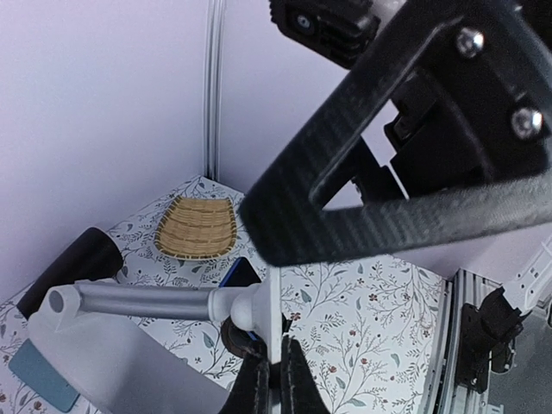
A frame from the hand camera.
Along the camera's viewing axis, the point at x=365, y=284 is 22.0 in out.
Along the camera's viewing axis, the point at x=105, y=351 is 3.8 in out.
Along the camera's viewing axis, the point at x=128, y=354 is 4.1 in out.
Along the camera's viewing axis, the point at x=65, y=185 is 18.3 in out.
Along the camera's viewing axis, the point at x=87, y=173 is 19.8 in out.
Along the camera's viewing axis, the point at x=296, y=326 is 18.3 in out.
